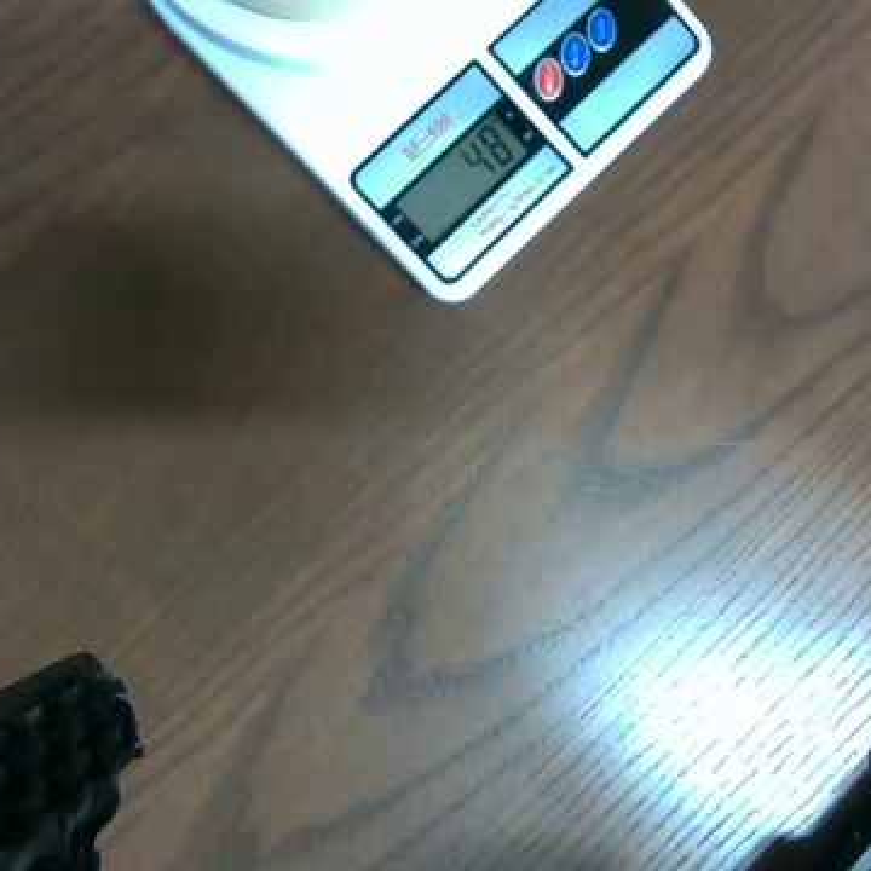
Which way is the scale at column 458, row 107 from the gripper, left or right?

To bring the tool in line with the scale at column 458, row 107, nudge it left.

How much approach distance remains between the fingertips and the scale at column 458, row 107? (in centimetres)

The axial distance from the jaws to the scale at column 458, row 107 is 25.0 cm.

